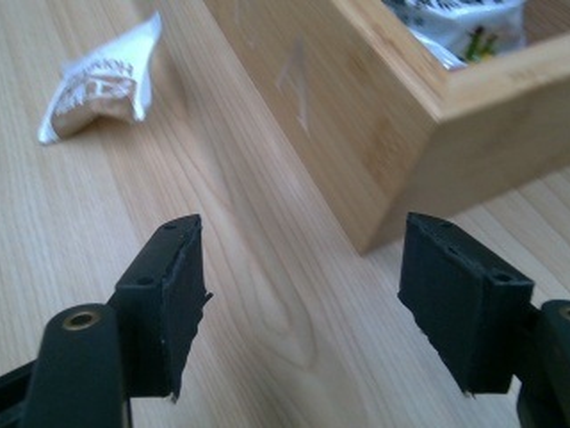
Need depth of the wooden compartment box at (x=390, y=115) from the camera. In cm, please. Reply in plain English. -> The depth is 10 cm.
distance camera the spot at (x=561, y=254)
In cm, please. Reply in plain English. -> Somewhere near 16 cm.
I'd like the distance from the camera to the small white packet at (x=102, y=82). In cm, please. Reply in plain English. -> That's 16 cm.
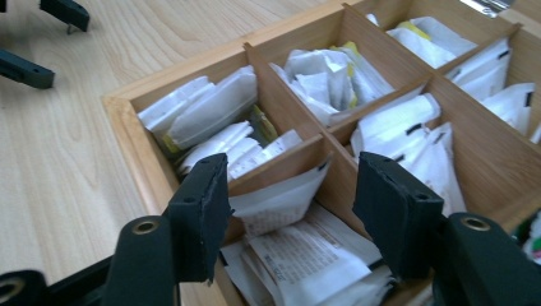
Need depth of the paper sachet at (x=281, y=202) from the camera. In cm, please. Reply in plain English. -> The depth is 12 cm.
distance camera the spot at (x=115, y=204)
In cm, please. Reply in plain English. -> Somewhere near 19 cm.
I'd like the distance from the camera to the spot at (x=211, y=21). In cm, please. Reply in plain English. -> That's 29 cm.
